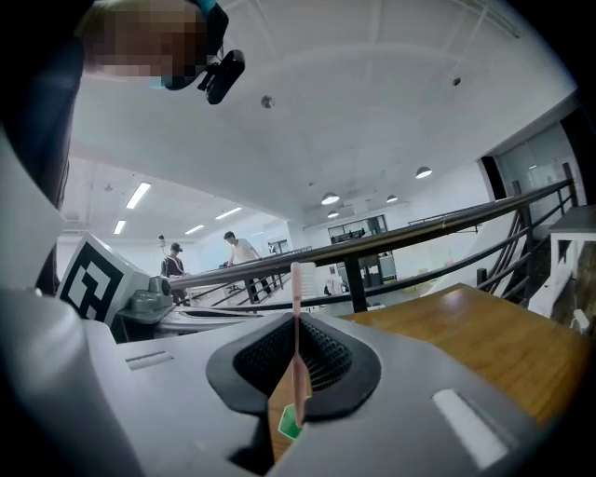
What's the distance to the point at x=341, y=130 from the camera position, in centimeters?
around 270.6 centimeters
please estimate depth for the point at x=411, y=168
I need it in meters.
around 4.355 meters
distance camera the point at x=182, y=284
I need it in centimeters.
around 79.8 centimeters
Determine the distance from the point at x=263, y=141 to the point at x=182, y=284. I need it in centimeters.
around 302.1 centimeters
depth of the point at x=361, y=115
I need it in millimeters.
around 2264 millimeters
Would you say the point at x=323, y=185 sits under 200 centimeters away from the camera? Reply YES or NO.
NO
